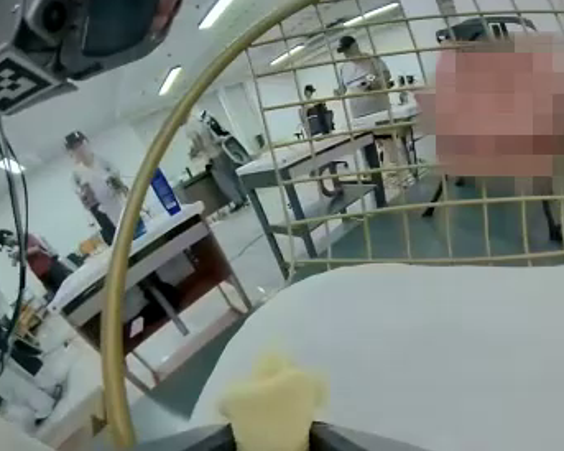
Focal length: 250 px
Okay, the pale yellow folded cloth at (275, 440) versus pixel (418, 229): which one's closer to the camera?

pale yellow folded cloth at (275, 440)

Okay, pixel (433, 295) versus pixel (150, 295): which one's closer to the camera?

pixel (433, 295)

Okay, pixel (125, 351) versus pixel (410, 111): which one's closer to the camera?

pixel (125, 351)

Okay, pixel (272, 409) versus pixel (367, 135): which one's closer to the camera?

pixel (272, 409)

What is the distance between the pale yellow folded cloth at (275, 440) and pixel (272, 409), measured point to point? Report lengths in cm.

1.4

